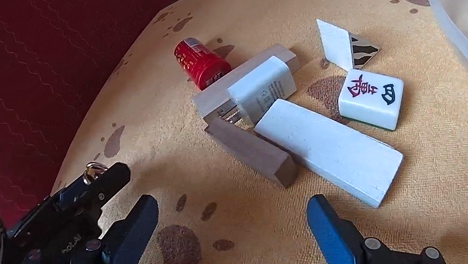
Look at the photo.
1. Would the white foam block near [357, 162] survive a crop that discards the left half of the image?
Yes.
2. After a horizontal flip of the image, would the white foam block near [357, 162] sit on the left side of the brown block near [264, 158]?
Yes.
